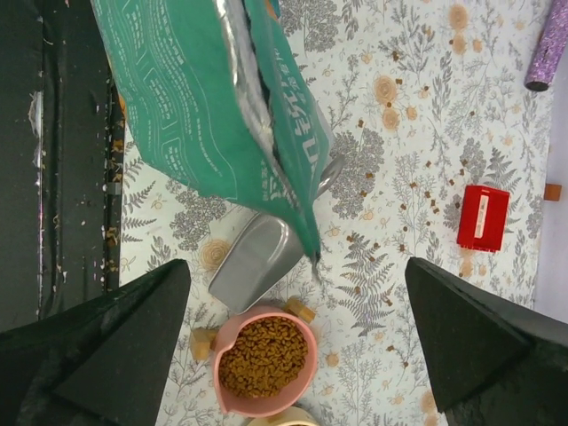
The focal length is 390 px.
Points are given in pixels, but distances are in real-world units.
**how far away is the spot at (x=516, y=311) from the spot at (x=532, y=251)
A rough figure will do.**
roughly 72 cm

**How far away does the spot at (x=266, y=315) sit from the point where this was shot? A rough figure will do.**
roughly 44 cm

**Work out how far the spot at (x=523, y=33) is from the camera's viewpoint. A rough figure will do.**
roughly 64 cm

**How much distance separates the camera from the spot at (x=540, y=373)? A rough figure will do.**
roughly 6 cm

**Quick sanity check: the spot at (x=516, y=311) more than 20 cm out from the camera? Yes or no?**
no

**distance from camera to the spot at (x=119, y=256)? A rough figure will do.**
roughly 44 cm

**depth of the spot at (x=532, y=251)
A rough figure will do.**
roughly 68 cm

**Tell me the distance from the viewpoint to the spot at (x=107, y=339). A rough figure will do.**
roughly 9 cm

